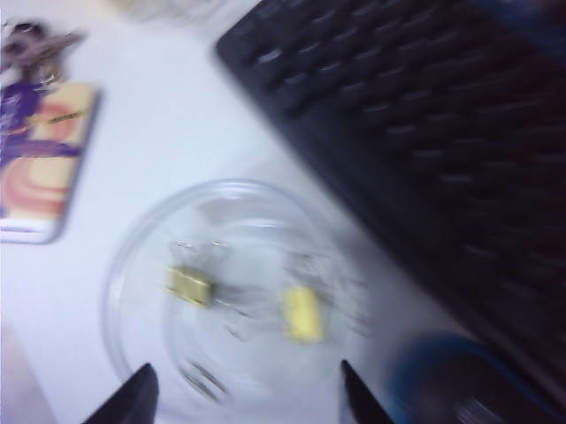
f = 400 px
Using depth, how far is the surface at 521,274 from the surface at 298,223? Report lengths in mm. ~113 mm
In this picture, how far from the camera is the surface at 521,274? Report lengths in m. ~0.188 m
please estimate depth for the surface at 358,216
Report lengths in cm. ~21.7 cm
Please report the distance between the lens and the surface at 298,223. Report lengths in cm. ~23.1 cm
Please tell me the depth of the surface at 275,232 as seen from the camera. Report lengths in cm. ~23.1 cm
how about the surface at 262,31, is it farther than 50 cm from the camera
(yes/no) no
